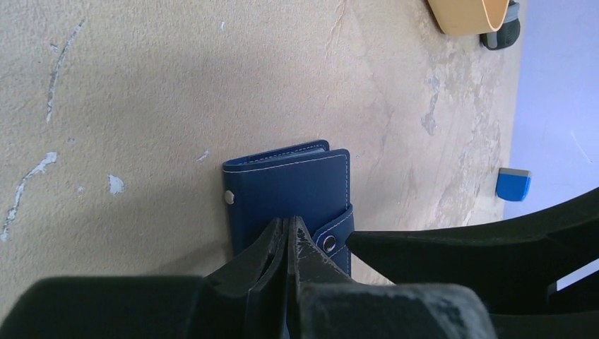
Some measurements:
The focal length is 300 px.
Comparing how far pixel (x=469, y=78) and pixel (x=469, y=261) are from the camera, the nearer is pixel (x=469, y=261).
